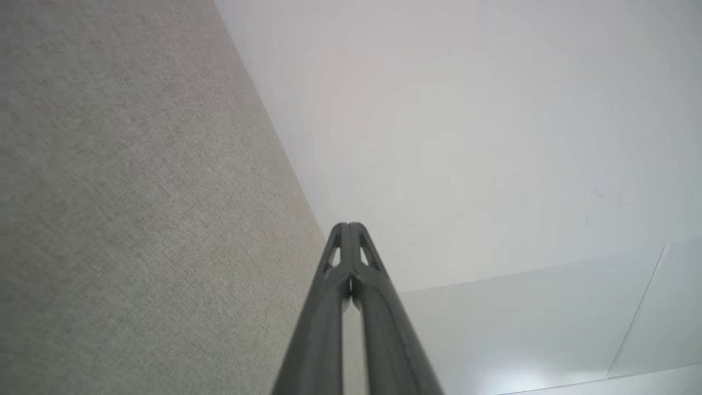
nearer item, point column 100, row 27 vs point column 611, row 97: Point column 100, row 27
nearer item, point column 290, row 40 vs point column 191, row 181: Point column 191, row 181
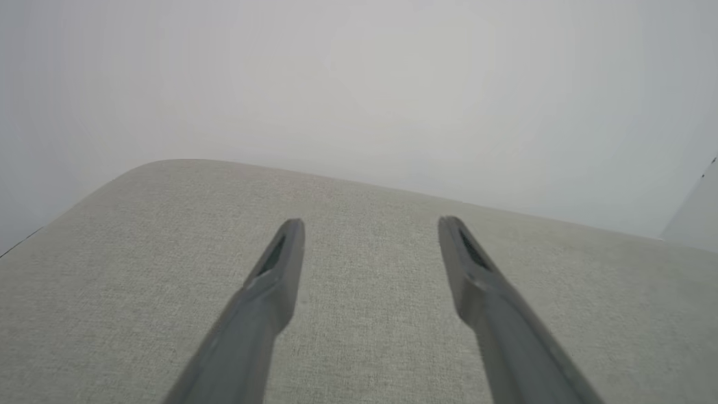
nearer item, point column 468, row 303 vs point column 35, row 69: Point column 468, row 303
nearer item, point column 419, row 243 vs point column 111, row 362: Point column 111, row 362
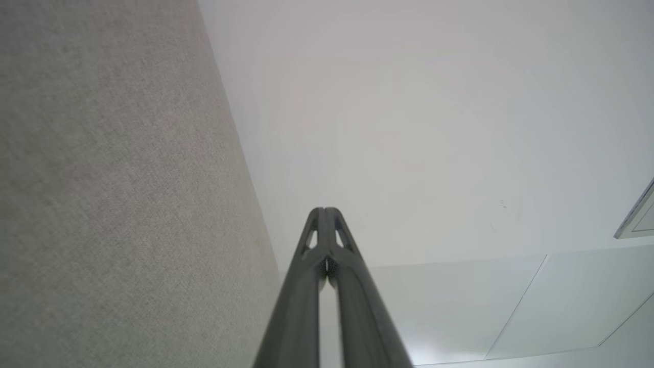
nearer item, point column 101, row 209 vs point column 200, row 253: Point column 101, row 209
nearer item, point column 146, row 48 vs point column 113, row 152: Point column 113, row 152
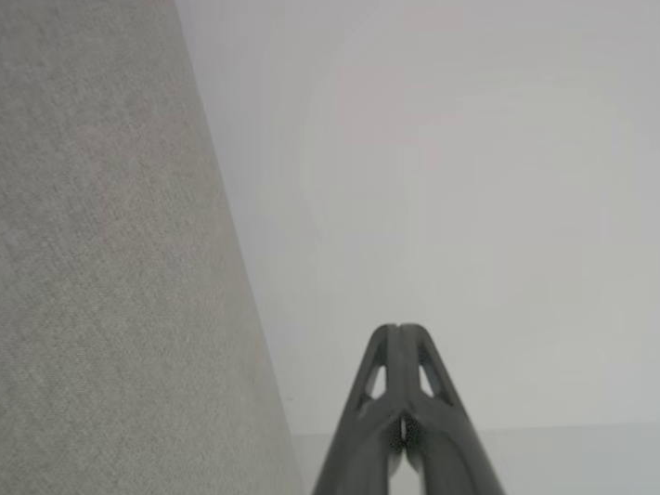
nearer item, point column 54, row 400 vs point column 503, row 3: Point column 54, row 400
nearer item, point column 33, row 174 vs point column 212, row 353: Point column 33, row 174
